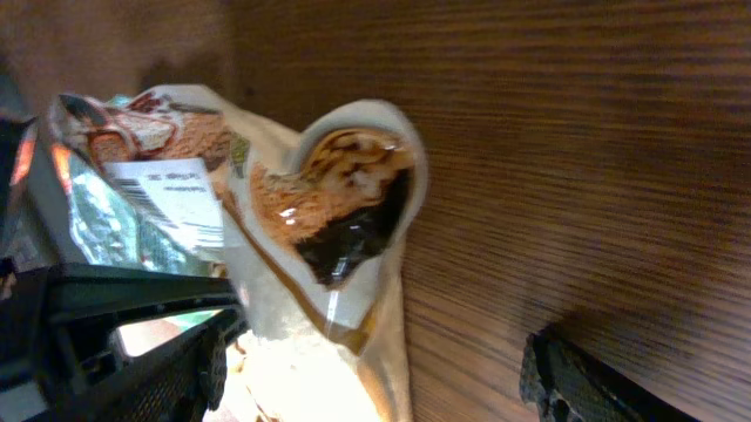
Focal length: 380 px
Prompt: Is the horizontal gap from the barcode at (129, 185) to the left edge bigger than half the image width?
Response: no

Prompt: During a left-to-right gripper sweep in the camera's view, is the label at (166, 186) reached before or after the gripper's present spot?
Response: before

Prompt: Which edge of the photo, left or right, is the label at (166, 186) farther from?
Response: right

